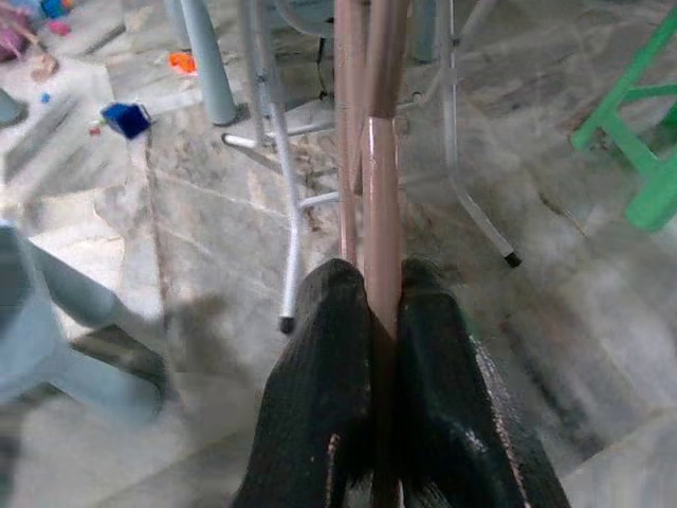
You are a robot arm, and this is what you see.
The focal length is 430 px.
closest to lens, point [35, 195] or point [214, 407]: Point [214, 407]
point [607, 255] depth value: 0.95m
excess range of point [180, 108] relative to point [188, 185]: 0.18m
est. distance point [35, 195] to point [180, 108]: 0.45m
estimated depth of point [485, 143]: 1.16m
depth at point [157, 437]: 0.76m
